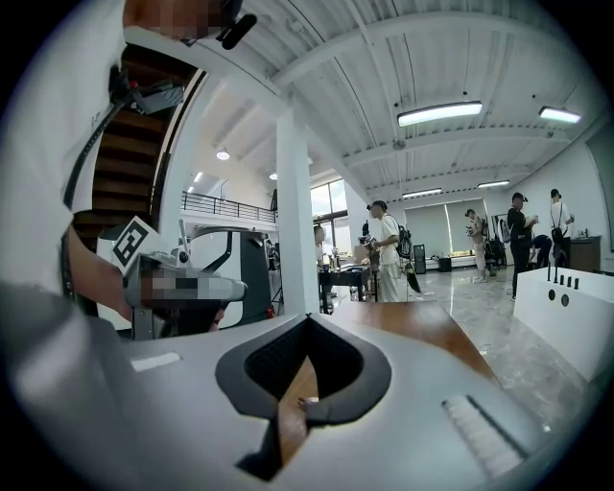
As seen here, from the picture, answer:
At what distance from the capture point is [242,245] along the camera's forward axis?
3.895ft

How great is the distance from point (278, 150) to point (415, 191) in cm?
408.1

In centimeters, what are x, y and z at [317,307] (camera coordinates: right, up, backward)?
(7.0, -57.2, -121.1)

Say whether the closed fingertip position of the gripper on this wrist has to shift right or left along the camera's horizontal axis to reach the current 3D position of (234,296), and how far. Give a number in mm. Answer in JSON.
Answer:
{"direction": "left", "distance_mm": 77}

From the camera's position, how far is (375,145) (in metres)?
2.203

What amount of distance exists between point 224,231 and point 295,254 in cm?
62.8

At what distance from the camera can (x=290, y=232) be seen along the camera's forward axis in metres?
1.179

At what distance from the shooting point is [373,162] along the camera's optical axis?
2.769m

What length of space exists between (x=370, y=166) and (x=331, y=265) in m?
2.573

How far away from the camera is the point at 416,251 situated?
4332 millimetres

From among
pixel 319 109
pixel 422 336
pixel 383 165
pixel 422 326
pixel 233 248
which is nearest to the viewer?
pixel 422 336

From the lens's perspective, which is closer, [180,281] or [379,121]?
[180,281]

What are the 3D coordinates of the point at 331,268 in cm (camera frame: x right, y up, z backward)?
(27.3, -31.1, -173.8)

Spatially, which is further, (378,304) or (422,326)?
(378,304)

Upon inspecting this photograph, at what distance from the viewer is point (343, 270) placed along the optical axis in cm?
151.1

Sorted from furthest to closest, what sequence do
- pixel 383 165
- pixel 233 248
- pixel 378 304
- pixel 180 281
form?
pixel 383 165 → pixel 233 248 → pixel 378 304 → pixel 180 281

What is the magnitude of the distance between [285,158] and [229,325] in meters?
1.540

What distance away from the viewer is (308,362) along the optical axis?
1.262 feet

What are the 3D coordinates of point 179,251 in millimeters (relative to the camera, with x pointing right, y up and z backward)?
(-196, -14, -176)

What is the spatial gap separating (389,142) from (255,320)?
3.298 metres

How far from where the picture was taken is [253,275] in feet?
4.016

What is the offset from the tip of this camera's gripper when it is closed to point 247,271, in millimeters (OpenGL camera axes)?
(-524, -201, -1080)

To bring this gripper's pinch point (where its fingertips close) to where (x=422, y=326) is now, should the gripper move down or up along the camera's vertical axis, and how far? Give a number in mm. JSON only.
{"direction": "down", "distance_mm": 303}

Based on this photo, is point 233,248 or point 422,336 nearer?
point 422,336

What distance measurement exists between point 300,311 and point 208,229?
99.1 cm

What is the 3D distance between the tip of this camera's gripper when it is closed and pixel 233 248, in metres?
1.197

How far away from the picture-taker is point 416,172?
2983 millimetres
